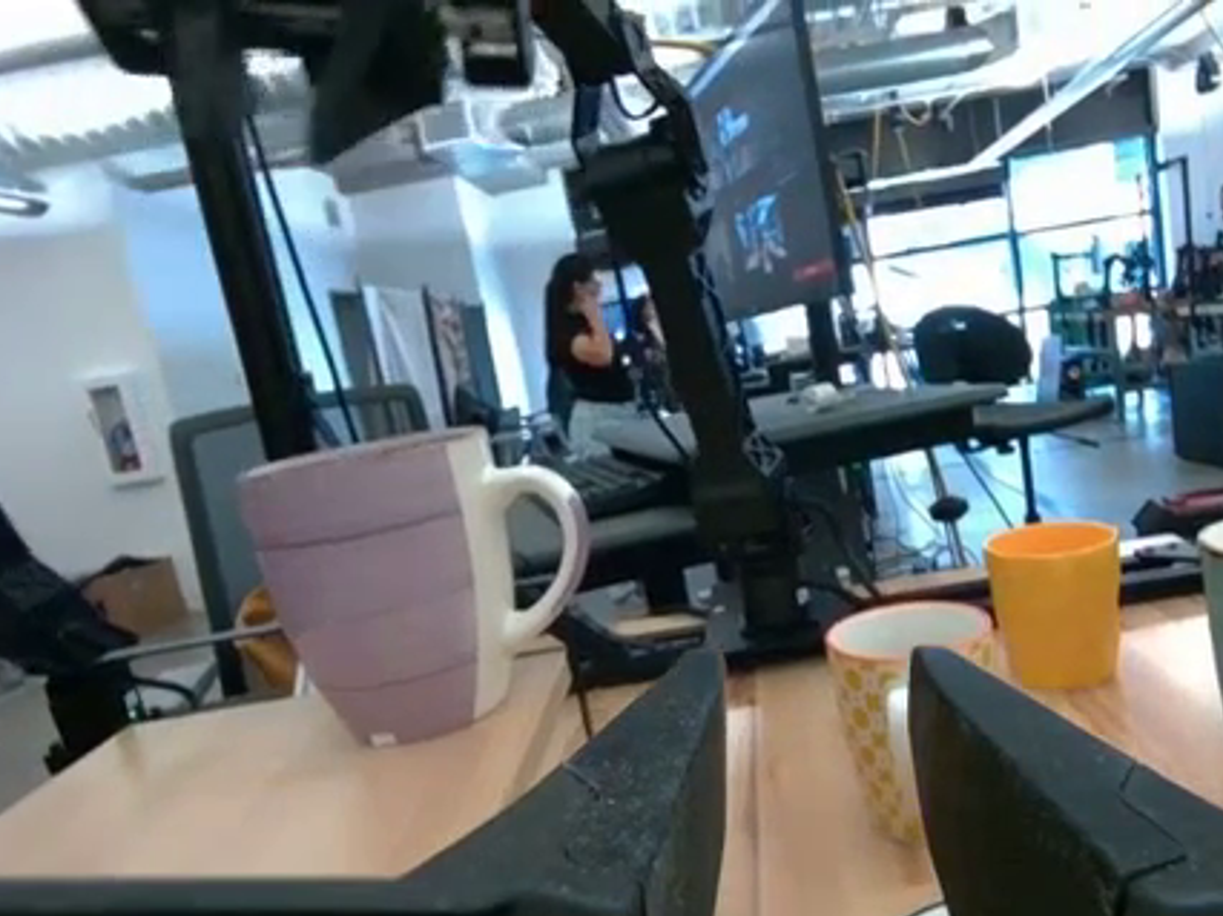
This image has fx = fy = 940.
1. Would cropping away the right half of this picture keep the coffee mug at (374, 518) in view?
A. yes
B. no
A. yes
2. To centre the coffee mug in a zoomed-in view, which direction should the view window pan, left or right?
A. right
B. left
B. left
